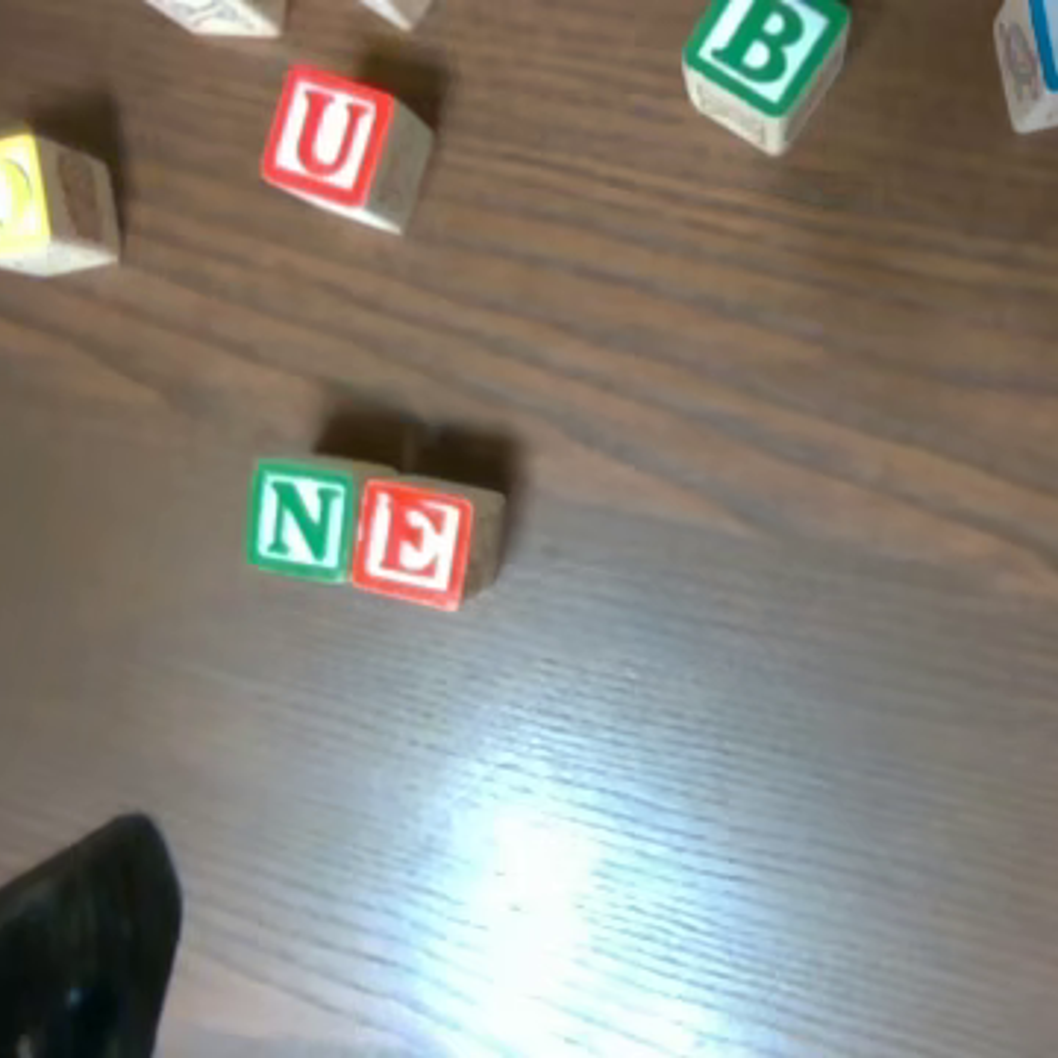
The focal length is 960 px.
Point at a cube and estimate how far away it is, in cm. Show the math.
Location: (351, 145)
Edge pixels: (274, 122), (421, 175)
Apparent span = √((421 - 274)² + (175 - 122)²) = 156 px
True span ≈ 3.9 cm
Depth = focal length × true span / apparent span = 960 × 3.9 / 156 = 24.0 cm
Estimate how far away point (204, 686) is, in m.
0.296
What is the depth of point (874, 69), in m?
0.248
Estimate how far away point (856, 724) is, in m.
0.264
